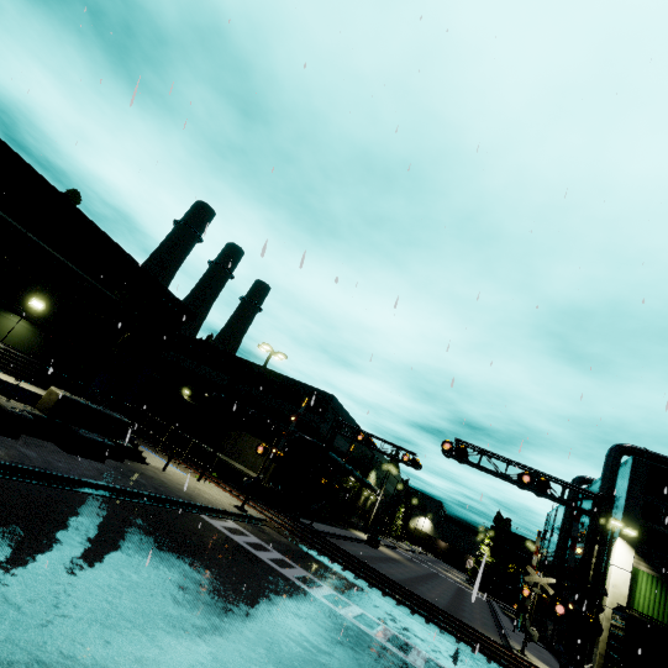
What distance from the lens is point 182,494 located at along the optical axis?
19.5 metres

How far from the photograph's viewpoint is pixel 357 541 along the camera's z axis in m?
45.3

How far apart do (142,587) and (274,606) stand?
15.8 feet

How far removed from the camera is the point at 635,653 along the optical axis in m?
21.3

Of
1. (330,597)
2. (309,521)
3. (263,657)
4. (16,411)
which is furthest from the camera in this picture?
(309,521)

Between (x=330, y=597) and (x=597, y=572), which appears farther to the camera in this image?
(x=597, y=572)

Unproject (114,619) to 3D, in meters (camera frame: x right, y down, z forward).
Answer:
(-4.03, 5.21, 7.41)

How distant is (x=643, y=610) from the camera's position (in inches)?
1010

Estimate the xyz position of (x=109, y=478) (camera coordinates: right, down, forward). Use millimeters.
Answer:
(-8655, 5535, 15308)

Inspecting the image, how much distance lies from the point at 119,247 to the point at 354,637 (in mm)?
25347

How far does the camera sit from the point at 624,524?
85.7 ft

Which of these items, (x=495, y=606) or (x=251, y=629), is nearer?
(x=251, y=629)

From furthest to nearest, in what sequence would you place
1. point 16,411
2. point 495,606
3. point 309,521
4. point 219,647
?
1. point 495,606
2. point 309,521
3. point 16,411
4. point 219,647

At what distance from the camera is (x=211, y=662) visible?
776 cm

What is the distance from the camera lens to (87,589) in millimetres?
7857

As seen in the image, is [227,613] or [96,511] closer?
[227,613]

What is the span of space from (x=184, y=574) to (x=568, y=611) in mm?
16348

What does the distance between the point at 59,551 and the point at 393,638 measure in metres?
12.9

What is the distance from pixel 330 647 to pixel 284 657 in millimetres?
2645

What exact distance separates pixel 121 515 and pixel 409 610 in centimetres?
1644

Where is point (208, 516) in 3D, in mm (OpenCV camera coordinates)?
(-6040, 8696, 19170)

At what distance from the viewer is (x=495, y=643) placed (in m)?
25.0

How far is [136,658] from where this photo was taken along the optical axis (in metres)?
6.70
